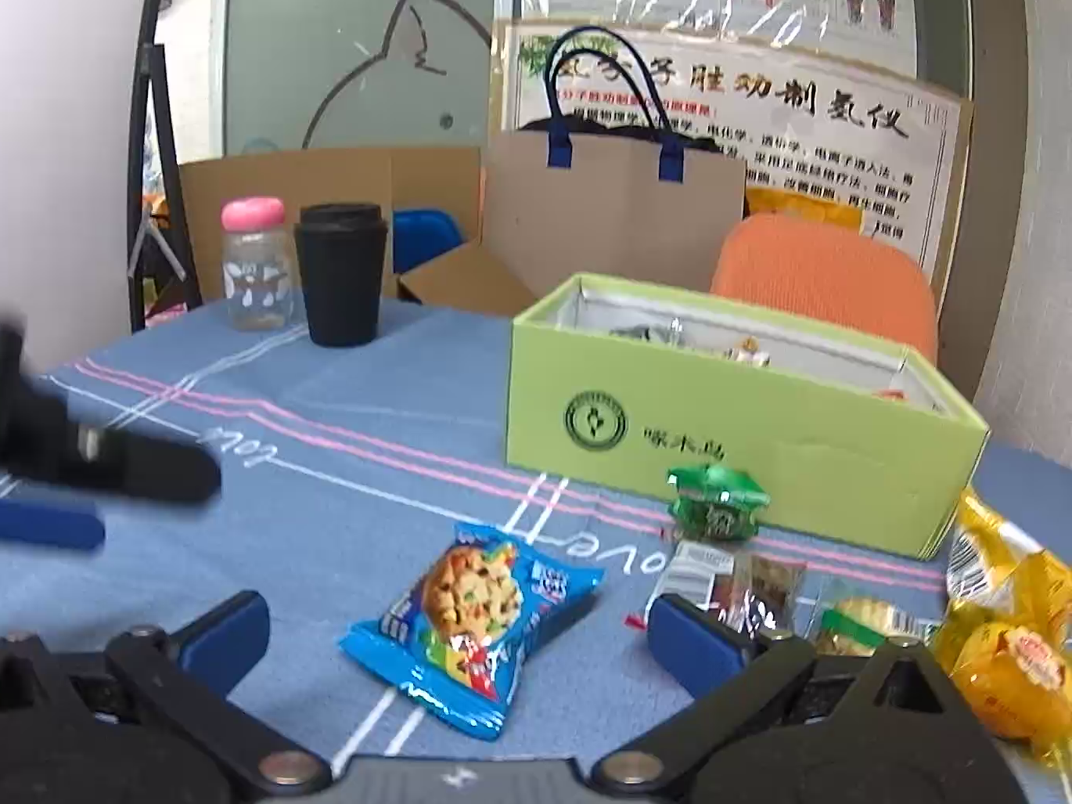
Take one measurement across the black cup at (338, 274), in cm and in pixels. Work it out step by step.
True size ~ 7.4 cm
Opposite edges: (300, 274), (382, 274)
Apparent size = 382 - 300 = 82 px
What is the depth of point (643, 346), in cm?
28.8
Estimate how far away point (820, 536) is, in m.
0.291
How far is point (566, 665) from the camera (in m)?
0.220
